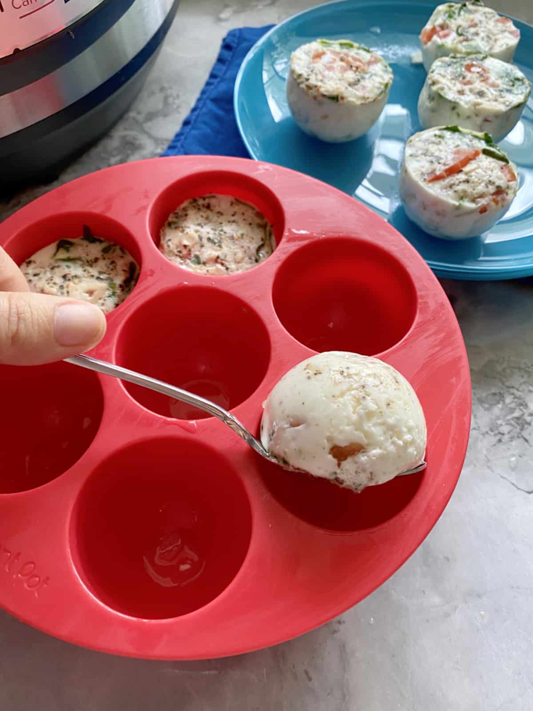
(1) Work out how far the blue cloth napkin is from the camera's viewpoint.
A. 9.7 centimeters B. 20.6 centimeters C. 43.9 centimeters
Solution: C.
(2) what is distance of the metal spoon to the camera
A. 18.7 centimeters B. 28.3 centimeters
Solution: B.
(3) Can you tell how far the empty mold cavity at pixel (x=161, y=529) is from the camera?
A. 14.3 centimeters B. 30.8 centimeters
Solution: B.
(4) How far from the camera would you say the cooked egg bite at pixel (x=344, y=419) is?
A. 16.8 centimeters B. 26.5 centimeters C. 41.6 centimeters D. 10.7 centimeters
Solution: B.
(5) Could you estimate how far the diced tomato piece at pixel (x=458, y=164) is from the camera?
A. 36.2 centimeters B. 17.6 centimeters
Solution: A.
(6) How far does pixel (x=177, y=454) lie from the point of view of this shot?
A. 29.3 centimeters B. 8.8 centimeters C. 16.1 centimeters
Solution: A.
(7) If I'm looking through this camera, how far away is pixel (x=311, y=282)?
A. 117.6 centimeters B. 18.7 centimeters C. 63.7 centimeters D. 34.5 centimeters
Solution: D.
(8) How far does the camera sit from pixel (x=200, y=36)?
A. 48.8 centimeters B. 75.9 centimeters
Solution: A.
